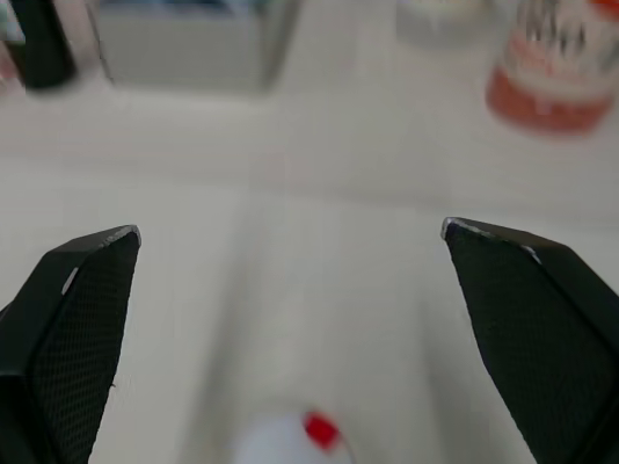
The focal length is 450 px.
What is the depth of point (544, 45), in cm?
22.8
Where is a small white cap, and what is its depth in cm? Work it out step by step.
Pixel: (291, 454)
Endpoints: (233, 447), (348, 447)
Span in the image = 348 - 233 = 115 px
Actual span: about 3.4 cm
Distance from the camera = focal length * actual span / span in the image = 450 * 3.4 / 115 = 13.3 cm
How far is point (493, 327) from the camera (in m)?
0.083
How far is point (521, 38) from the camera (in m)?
0.236
